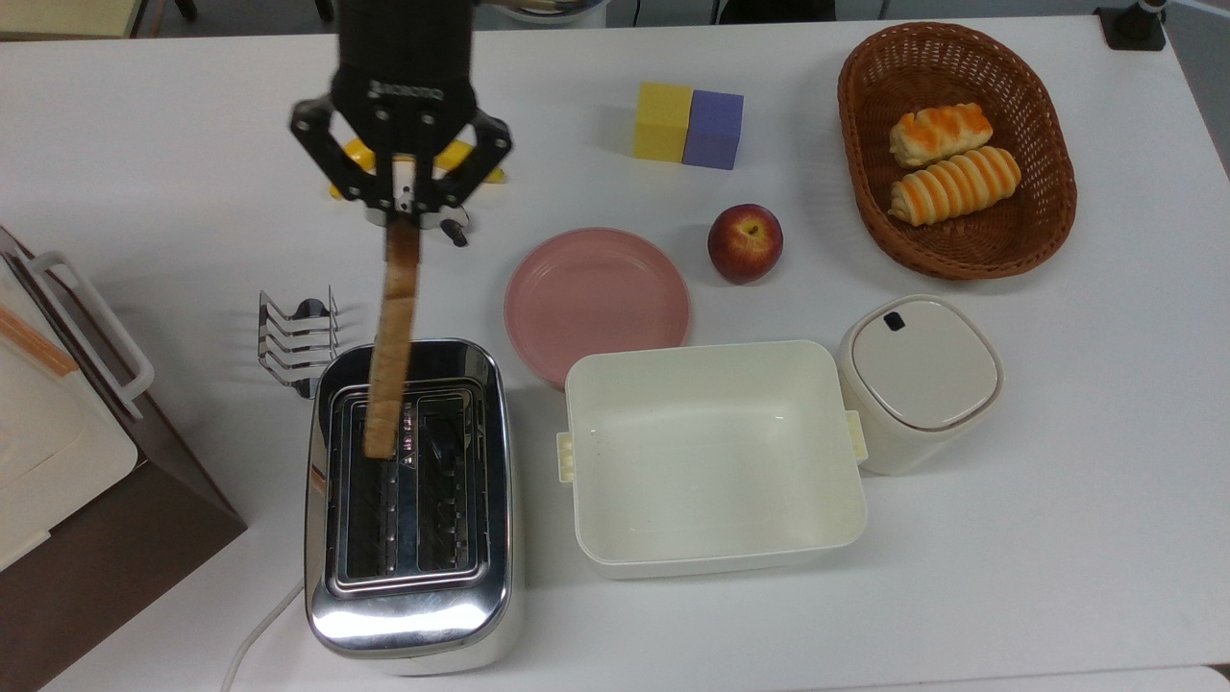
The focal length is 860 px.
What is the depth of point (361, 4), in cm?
44.3
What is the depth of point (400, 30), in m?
0.447
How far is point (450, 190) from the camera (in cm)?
53.1
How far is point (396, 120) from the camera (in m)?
0.499
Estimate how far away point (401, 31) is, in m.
0.447
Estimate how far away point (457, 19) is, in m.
0.459
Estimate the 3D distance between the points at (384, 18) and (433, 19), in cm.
2.5
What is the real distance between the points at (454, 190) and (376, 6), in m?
0.122
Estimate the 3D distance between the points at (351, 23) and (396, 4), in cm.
3.1
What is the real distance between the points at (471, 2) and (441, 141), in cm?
8.4
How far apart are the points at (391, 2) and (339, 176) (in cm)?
11.6
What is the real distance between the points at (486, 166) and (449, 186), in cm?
2.7
